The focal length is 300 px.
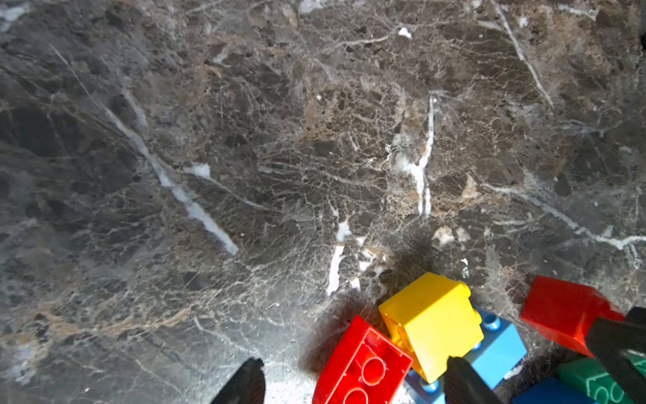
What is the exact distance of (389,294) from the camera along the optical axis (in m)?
0.177

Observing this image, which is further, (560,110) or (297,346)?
(560,110)

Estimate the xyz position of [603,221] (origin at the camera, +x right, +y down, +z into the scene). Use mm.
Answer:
(225, 14, 222)

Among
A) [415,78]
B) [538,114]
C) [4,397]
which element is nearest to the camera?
[4,397]

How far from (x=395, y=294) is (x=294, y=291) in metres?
0.059

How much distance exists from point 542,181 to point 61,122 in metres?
0.284

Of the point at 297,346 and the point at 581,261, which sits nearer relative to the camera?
the point at 297,346

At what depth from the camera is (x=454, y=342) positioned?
0.150 meters

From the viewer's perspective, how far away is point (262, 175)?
16.2 cm

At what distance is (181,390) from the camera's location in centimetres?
15.1

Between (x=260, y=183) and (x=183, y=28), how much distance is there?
8.0 centimetres

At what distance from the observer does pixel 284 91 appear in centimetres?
16.6

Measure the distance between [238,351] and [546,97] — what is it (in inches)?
10.20

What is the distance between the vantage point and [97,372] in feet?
0.470

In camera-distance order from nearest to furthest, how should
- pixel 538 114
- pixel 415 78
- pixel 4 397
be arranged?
pixel 4 397, pixel 415 78, pixel 538 114

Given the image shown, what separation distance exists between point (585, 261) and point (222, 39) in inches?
11.28

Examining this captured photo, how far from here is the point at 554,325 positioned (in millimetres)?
178

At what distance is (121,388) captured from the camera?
145 millimetres

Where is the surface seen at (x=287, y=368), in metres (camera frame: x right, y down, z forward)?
(-0.017, 0.082, 0.162)

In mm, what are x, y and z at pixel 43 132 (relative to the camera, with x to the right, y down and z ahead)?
(-119, -28, 141)

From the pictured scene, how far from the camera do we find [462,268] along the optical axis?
7.45 inches

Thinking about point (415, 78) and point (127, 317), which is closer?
point (127, 317)

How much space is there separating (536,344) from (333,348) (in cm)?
15.1
